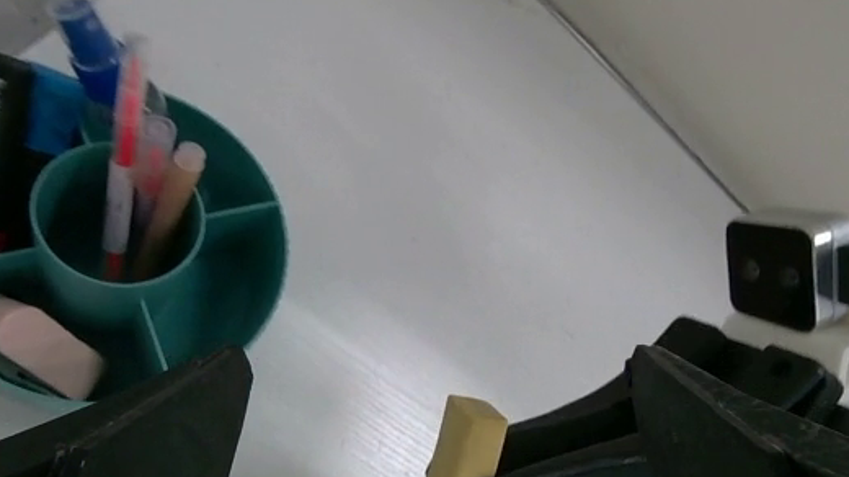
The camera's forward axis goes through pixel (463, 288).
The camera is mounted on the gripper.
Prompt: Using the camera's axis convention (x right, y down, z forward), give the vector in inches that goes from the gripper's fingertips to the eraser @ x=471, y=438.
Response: (0.3, 1.0, 0.9)

